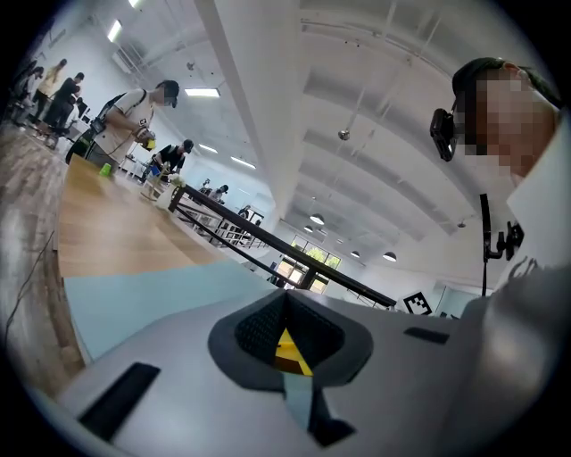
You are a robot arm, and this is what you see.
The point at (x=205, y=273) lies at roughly 0.49 metres from the camera.
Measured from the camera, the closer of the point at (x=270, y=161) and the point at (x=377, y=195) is the point at (x=270, y=161).
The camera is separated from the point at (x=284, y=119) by 2.08 metres.
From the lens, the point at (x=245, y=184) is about 5.17 metres away.
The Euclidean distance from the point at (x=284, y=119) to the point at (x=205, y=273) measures 2.68 metres.
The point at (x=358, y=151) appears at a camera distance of 2.85 metres.
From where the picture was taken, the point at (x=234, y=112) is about 3.00 metres away.
